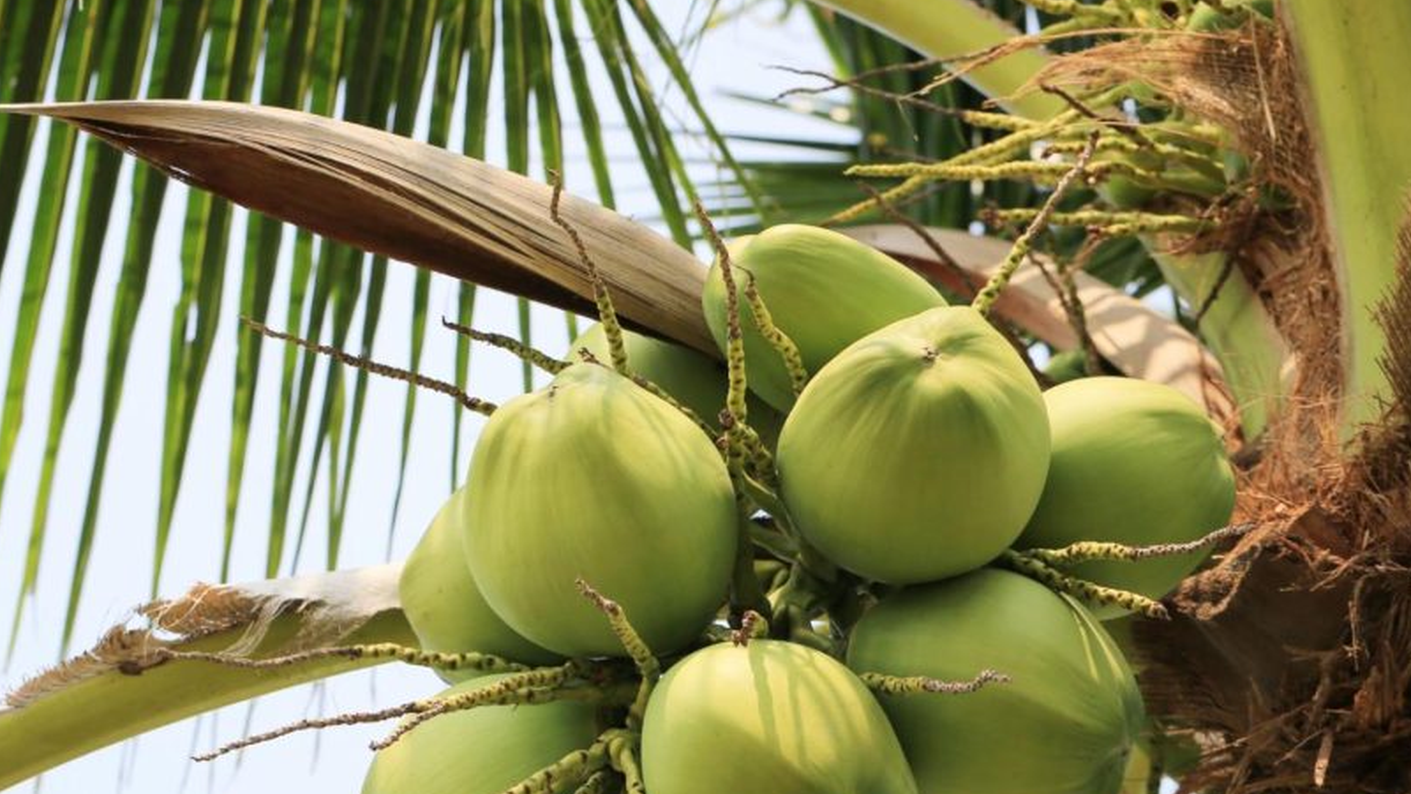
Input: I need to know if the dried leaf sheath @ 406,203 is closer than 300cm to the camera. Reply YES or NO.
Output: YES
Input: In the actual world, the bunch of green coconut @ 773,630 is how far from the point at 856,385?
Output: 216mm
